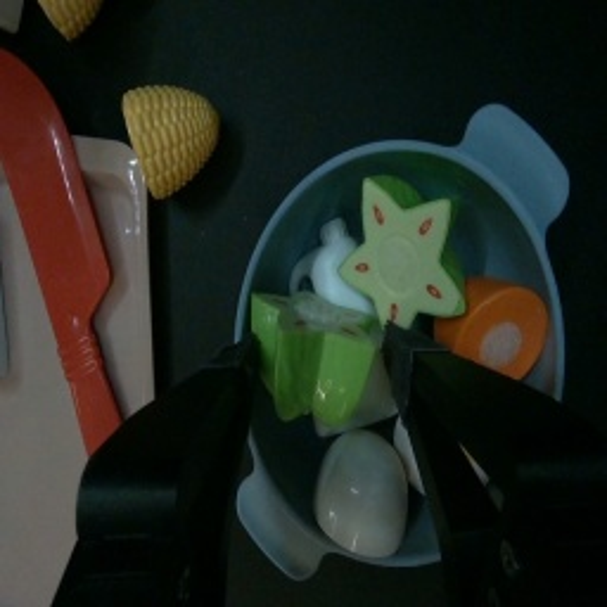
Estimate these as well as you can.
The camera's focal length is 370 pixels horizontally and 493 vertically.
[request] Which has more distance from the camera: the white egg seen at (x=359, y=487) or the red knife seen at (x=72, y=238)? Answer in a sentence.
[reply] Given the red knife seen at (x=72, y=238) and the white egg seen at (x=359, y=487), the farther one from the lens is the red knife.
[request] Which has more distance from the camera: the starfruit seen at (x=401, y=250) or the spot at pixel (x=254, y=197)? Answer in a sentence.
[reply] Given the spot at pixel (x=254, y=197) and the starfruit seen at (x=401, y=250), the farther one from the lens is the spot at pixel (x=254, y=197).
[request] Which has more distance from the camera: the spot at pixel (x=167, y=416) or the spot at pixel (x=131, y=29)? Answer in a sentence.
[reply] Given the spot at pixel (x=131, y=29) and the spot at pixel (x=167, y=416), the farther one from the lens is the spot at pixel (x=131, y=29).
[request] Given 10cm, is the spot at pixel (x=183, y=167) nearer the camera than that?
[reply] no
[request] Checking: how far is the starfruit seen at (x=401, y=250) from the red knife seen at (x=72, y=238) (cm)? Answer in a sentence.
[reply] distance from the starfruit seen at (x=401, y=250) to the red knife seen at (x=72, y=238) is roughly 16.3cm
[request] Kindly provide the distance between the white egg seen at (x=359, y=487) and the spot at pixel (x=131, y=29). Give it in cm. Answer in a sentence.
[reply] A string stretched from the white egg seen at (x=359, y=487) to the spot at pixel (x=131, y=29) would measure 19.6cm.
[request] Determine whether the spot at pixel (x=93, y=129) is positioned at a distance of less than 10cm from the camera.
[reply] no
